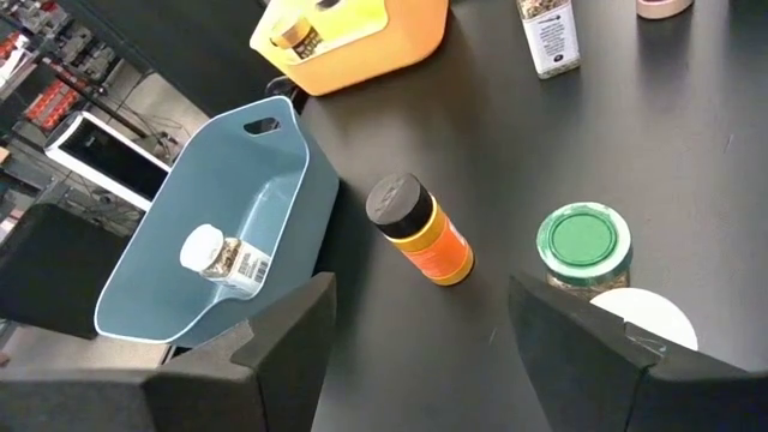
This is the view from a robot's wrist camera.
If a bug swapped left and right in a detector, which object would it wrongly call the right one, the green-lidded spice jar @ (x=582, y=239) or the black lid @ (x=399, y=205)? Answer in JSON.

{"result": "the black lid"}

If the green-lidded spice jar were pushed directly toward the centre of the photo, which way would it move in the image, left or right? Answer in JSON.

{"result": "left"}

